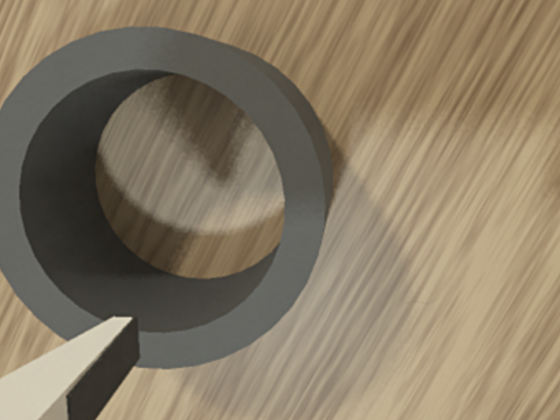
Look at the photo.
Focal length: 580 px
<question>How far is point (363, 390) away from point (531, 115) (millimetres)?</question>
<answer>I get 120 mm.</answer>
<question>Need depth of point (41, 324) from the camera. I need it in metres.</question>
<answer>It's 0.235 m away.</answer>
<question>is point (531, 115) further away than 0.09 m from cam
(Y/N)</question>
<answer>Y</answer>
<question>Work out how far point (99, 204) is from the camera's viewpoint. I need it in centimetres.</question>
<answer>It's roughly 22.0 cm from the lens.</answer>
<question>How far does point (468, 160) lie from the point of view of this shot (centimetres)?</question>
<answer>19.9 cm or so.</answer>
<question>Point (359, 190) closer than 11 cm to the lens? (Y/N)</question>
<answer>N</answer>
